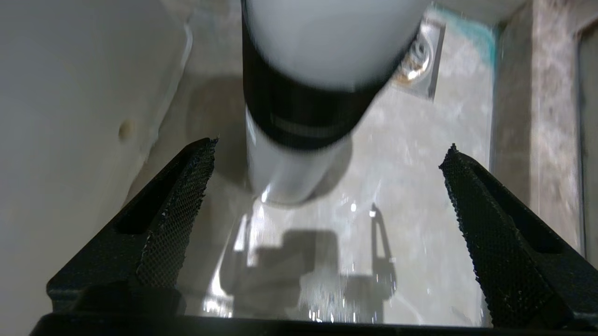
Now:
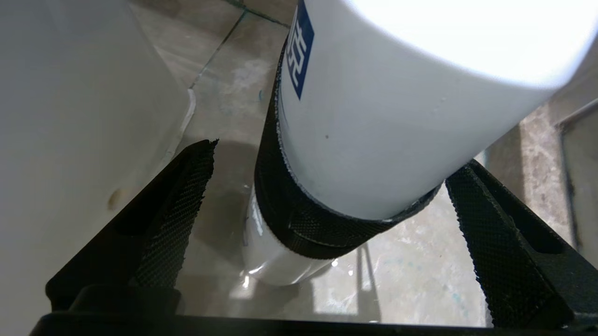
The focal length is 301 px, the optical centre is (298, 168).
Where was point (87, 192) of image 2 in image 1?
[95, 123]
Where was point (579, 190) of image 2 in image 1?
[590, 101]
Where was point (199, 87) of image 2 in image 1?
[195, 21]
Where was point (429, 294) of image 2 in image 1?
[431, 210]
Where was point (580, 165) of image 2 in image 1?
[595, 74]
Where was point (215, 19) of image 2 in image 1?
out of view
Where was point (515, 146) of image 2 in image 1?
[526, 62]
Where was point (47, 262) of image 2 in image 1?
[70, 187]
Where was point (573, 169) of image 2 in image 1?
[587, 79]
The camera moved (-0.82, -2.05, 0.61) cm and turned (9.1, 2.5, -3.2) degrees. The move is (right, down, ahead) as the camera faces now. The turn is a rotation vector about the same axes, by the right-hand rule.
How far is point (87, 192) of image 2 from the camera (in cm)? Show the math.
In image 1: (95, 123)
Lens distortion: small
Corrected for the turn = (95, 123) rotated by (-9.1, -2.5, 3.2) degrees = (80, 159)
Parallax in y = 159 − 192 = -33 px
Pixels from centre = 159 − 168 = -9 px
Depth = (focal length × move down − pixels from centre × move ahead) ÷ parallax = (301 × (-2.05) − (-9) × 0.61) ÷ (-33) = (-617.05 − (-5.49)) ÷ (-33) = -611.56 ÷ (-33) = 18.5 cm
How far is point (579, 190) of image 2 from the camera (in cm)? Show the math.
In image 1: (590, 101)
Lens distortion: too large to triangulate
Depth ≈ 24.2 cm
